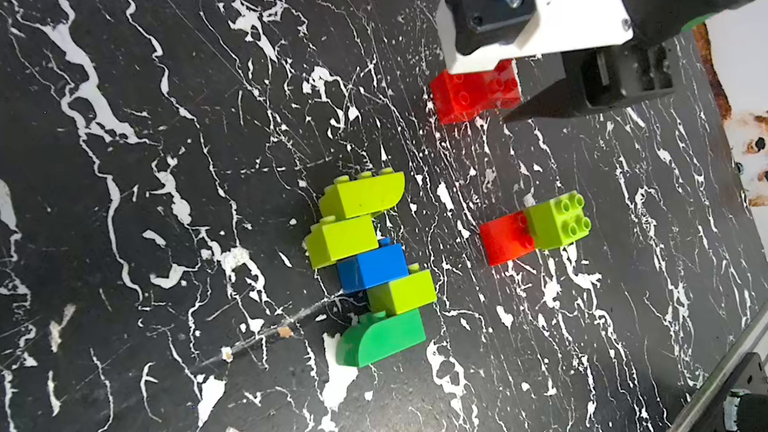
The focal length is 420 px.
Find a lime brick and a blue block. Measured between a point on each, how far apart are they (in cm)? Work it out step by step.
Lime brick: pixel (558, 225), depth ≈ 28.4 cm
Blue block: pixel (375, 267), depth ≈ 23.9 cm
Gap in the image plane ≈ 12.6 cm
Depth gap = 28.4 - 23.9 = 4.5 cm
Straight-line distance = sqrt(gap in the image plane^2 + depth gap^2) = sqrt(12.6^2 + 4.5^2) = 13.4 cm
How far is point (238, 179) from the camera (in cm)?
23.9
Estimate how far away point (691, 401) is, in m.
0.449
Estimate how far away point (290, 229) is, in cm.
25.0
